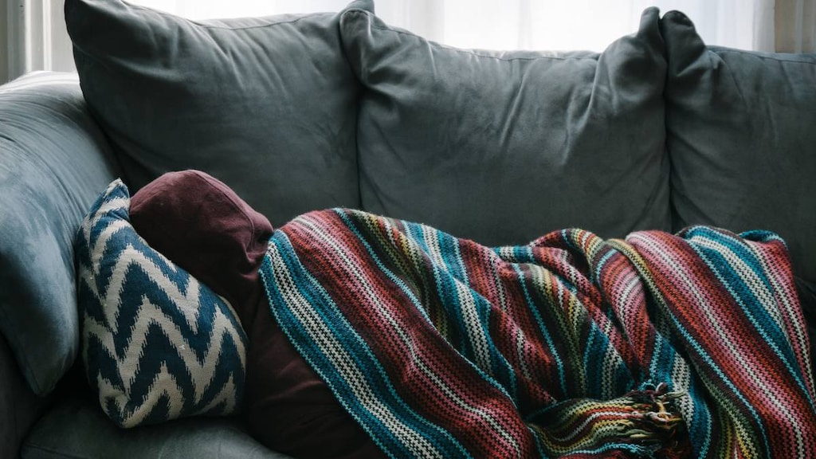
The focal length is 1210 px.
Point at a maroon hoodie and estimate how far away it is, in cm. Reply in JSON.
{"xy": [233, 276], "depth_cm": 236.9}
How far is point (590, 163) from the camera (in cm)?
292.8
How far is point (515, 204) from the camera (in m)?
2.920
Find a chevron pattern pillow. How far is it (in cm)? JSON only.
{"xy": [151, 327], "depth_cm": 218.4}
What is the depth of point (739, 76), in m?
3.008
